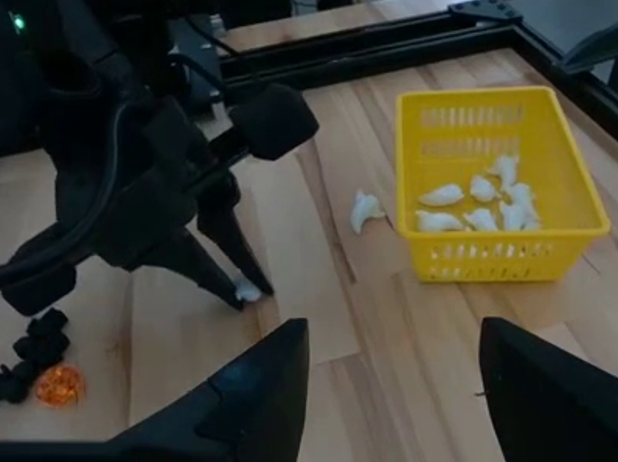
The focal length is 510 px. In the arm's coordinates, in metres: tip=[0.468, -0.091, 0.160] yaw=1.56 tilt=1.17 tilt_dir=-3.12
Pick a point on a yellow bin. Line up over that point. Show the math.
Yellow bin: at (461, 126)
Going straight down, the gripper lands: below the picture
Offset right in the picture ~ 0.069 m
Offset up in the picture ~ 0.277 m
Picture right, in the arm's axes = (cos(yaw), sin(yaw)) = (cos(1.56), sin(1.56)) = (0.011, 1.000)
Picture up, in the arm's axes = (-sin(yaw), cos(yaw)) = (-1.000, 0.011)
Move = offset right * picture right + offset up * picture up = 0.069 * (0.011, 1.000) + 0.277 * (-1.000, 0.011) = (-0.276, 0.072) m
Goal = tip + move = (0.468, -0.091) + (-0.276, 0.072) = (0.192, -0.019) m
Distance to move = sqrt((-0.276)**2 + 0.072**2) = 0.285 m
Already lined up (within 0.02 m)? 0.285 >= 0.02, so no
